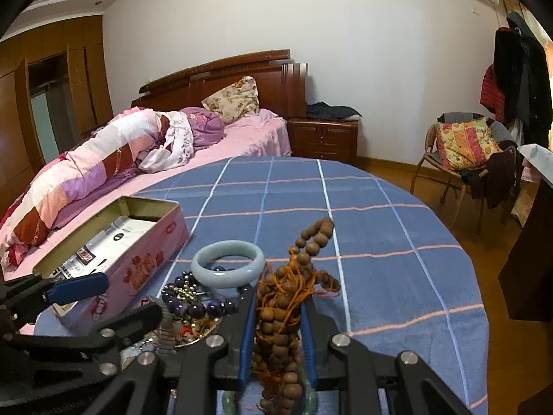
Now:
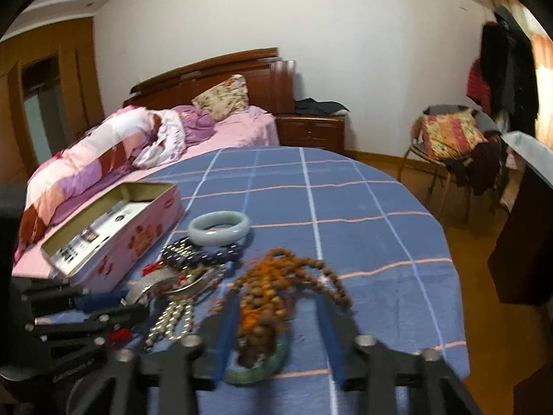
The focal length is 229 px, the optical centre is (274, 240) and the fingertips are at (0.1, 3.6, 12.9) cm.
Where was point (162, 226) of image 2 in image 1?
[163, 254]
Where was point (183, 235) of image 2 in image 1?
[186, 268]
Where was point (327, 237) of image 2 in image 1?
[353, 278]
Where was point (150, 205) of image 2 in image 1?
[149, 230]
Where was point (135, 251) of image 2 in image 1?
[132, 284]
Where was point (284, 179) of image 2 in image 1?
[301, 199]
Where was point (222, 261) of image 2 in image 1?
[231, 310]
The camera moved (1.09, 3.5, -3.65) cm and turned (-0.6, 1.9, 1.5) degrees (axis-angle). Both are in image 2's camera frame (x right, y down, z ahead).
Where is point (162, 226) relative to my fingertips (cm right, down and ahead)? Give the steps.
Same point in image 1: (163, 254)
Lens distortion: too large to triangulate
Estimated depth ≈ 27.4 cm
Right of the camera ≈ -14.6 cm
Down from the camera ≈ -1.8 cm
Offset = (right, down, depth) - fingertips = (-14.6, -1.8, 27.4) - (0.1, 3.6, 12.9) = (-14.7, -5.4, 14.5) cm
Would closing now pinch that exact spot? no
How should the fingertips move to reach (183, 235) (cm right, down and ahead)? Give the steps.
Same point in image 1: (186, 268)
Lens distortion: small
With the camera's turn undone = (186, 268) rotated by (0.6, -1.9, -1.5) degrees = (178, 268)
Parallax in y = 268 - 235 = 33 px
Pixels from centre = 268 - 240 = 28 px
Depth = (focal length × move down - pixels from centre × move ahead) / parallax = (229 × 3.5 - 28 × (-3.65)) / 33 = (801.5 - (-102.2)) / 33 = 903.7 / 33 = 27.4 cm
Right of the camera ≈ -11.6 cm
Down from the camera ≈ -0.6 cm
Offset = (right, down, depth) - fingertips = (-11.6, -0.6, 27.4) - (0.1, 3.6, 12.9) = (-11.7, -4.2, 14.5) cm
Would closing now pinch that exact spot? no
